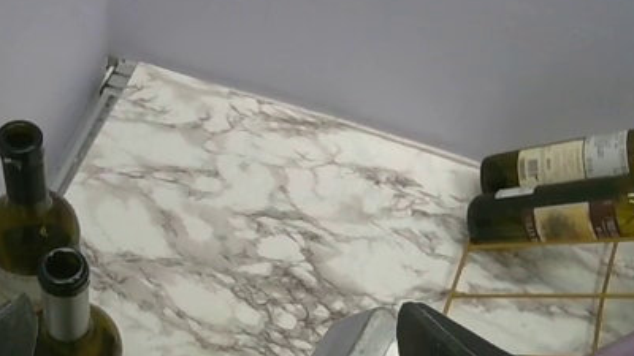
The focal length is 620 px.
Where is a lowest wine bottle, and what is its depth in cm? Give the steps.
Location: (611, 206)
Opposite edges: (604, 177), (609, 236)
Apparent span = √((609 − 604)² + (236 − 177)²) = 59 px
Real span ≈ 6.8 cm
Depth = focal length × real span / apparent span = 620 × 6.8 / 59 = 71.5 cm
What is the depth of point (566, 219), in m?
0.706
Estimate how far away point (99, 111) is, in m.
0.847
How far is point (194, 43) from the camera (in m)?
0.871
